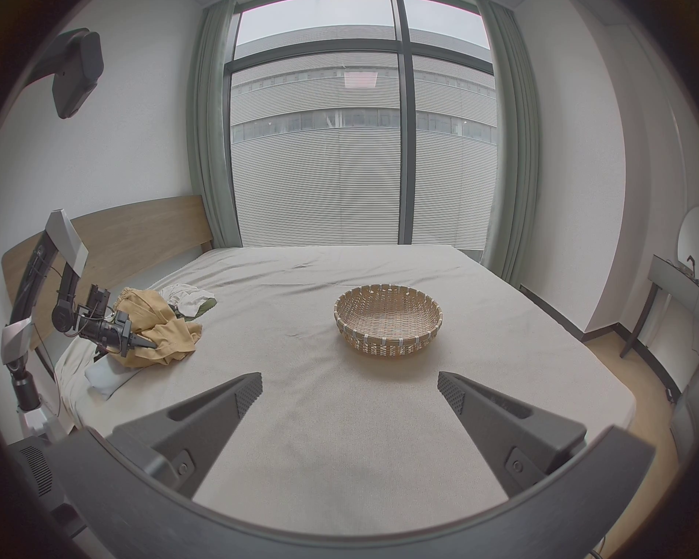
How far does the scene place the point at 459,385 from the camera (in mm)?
76

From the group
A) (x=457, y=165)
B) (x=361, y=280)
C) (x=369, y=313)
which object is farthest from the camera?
(x=457, y=165)

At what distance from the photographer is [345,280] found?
2.666 ft

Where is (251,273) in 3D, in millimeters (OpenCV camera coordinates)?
(-497, -30, 905)

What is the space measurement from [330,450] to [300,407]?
0.101 meters

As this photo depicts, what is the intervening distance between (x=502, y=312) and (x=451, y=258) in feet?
2.029

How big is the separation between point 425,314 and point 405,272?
0.393m

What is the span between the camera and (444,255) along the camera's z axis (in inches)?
45.18

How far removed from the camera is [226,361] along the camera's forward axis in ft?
1.334

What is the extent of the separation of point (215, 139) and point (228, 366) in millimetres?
1571

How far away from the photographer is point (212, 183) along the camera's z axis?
1177mm

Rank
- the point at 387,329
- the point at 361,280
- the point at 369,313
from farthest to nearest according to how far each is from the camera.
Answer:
the point at 361,280 → the point at 369,313 → the point at 387,329

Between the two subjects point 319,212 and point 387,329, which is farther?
point 319,212

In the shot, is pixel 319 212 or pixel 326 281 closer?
pixel 326 281

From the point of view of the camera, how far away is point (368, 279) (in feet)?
2.677

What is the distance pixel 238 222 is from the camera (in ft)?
4.802

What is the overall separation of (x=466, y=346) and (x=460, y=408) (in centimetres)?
44.4

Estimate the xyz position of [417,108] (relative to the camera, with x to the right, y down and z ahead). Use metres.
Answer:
(0.485, -1.211, 1.031)

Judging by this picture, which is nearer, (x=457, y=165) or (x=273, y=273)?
(x=273, y=273)

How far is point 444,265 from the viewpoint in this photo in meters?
0.967

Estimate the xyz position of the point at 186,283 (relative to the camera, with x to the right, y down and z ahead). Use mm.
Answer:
(-855, 19, 810)

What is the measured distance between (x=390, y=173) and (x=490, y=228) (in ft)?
2.923

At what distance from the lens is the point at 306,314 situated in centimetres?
59.0
